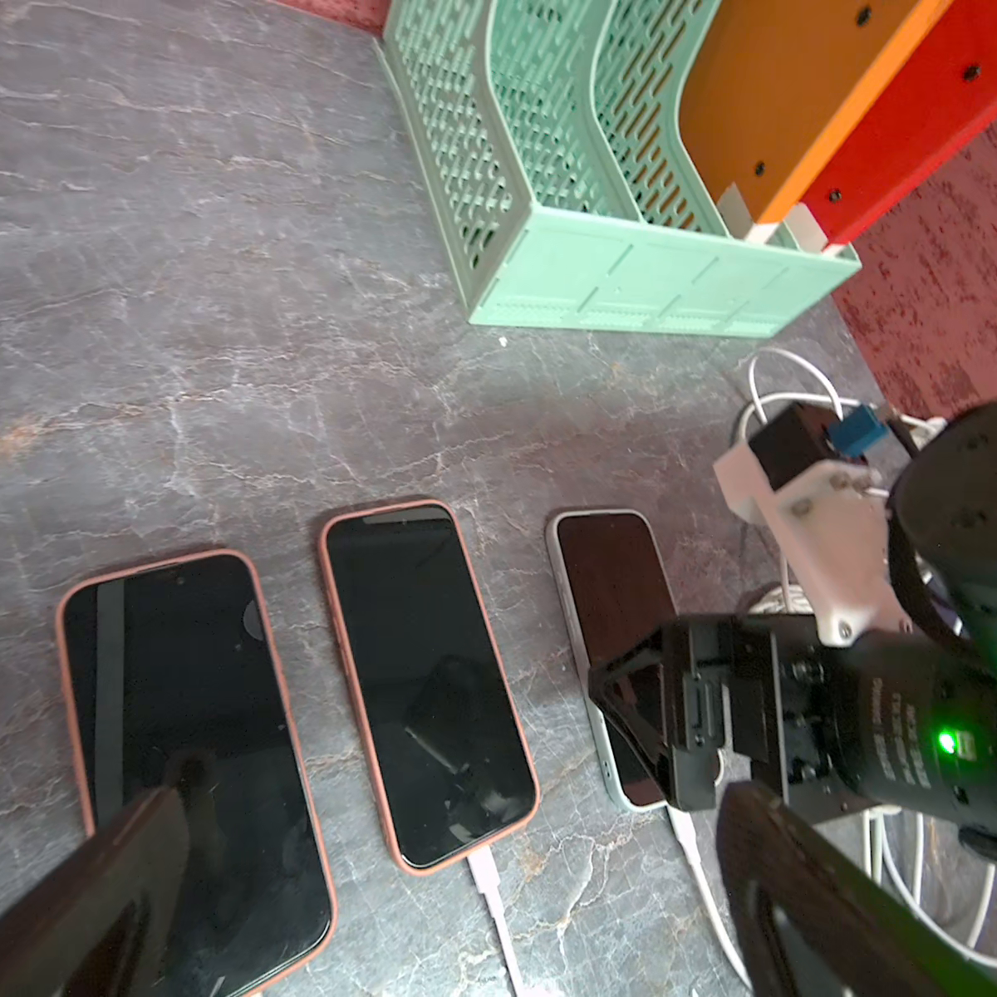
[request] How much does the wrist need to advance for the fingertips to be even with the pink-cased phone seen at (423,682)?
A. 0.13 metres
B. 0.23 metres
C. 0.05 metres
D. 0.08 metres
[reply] A
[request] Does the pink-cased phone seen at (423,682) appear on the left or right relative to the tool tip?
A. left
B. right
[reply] A
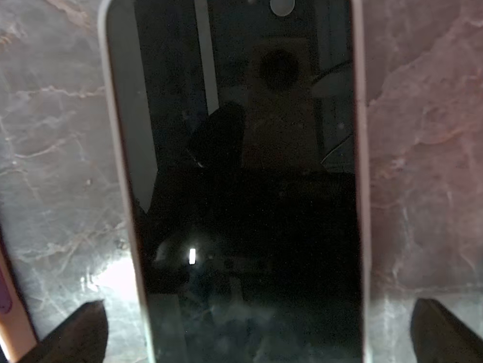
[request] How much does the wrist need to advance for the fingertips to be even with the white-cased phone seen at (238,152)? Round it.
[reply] 0.03 metres
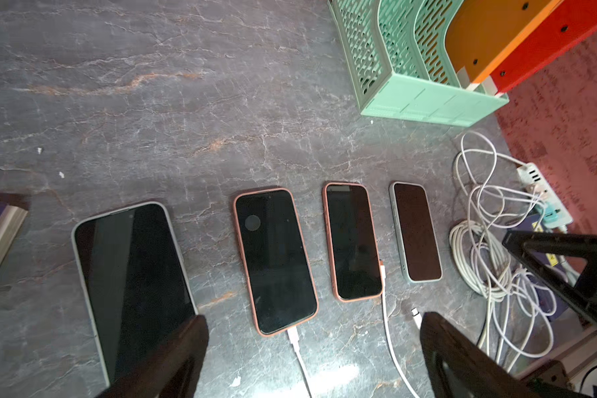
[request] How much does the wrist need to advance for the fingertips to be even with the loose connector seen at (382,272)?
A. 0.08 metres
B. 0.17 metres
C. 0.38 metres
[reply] B
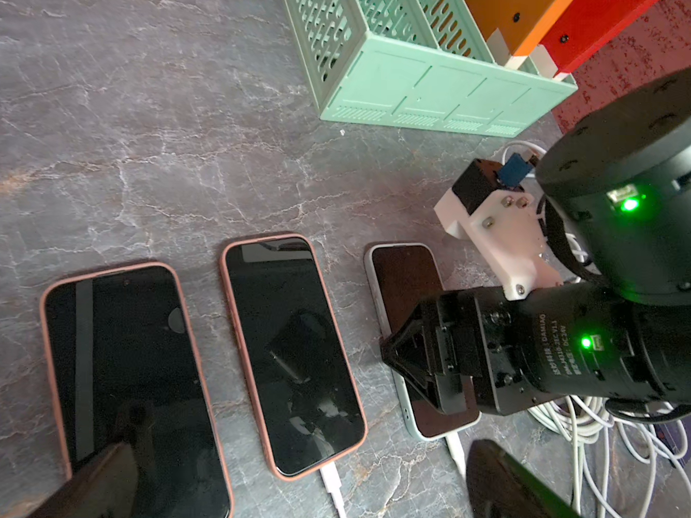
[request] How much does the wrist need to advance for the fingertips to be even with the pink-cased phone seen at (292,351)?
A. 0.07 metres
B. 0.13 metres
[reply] B
